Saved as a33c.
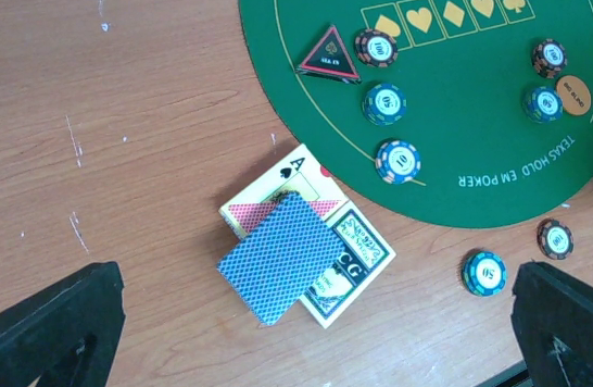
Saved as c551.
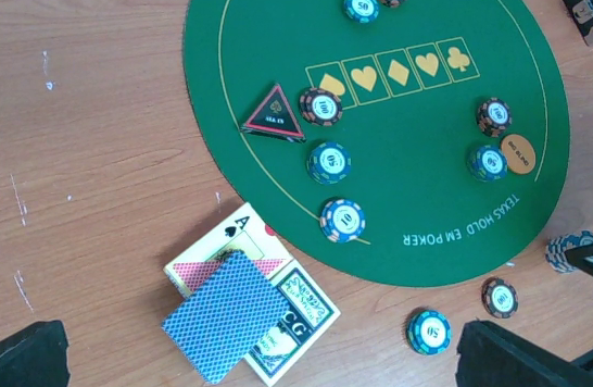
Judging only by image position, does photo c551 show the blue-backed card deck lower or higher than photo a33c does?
lower

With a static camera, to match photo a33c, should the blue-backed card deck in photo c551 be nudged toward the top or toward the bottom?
toward the top

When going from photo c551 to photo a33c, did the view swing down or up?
down

